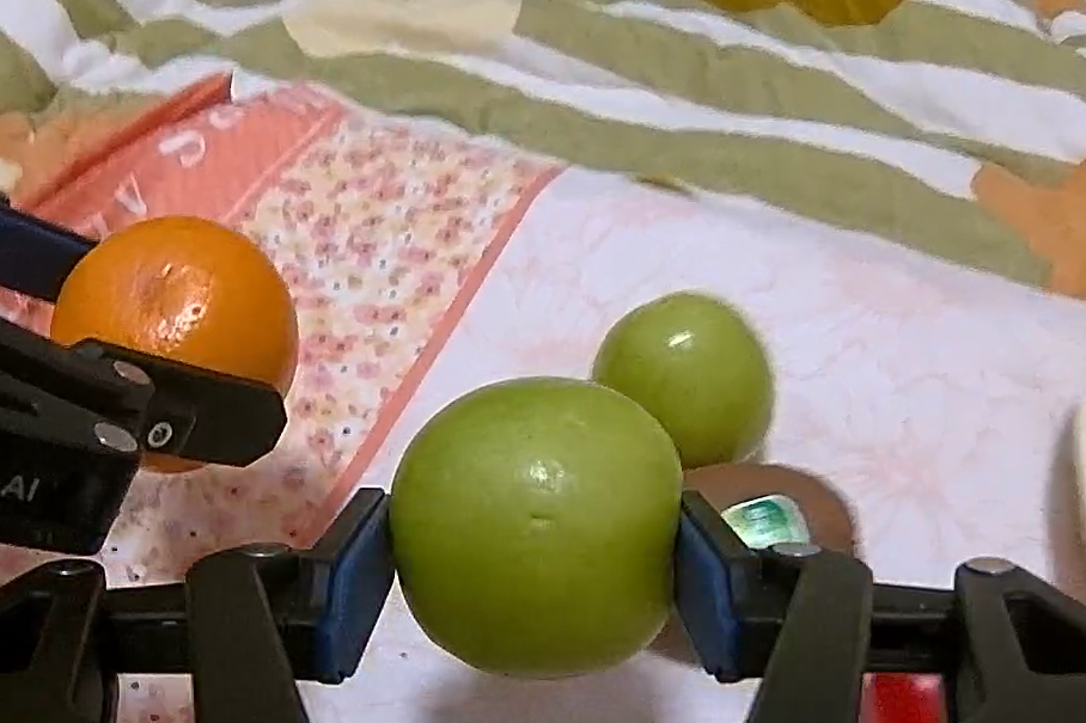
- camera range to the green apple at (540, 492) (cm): 12.0
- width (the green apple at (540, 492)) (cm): 4.2
